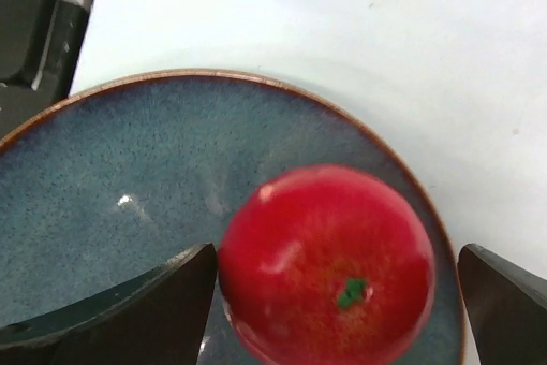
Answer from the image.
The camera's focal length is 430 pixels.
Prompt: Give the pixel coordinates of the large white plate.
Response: Large white plate not visible.

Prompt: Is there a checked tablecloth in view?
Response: No.

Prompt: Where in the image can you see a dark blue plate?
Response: <100, 180>

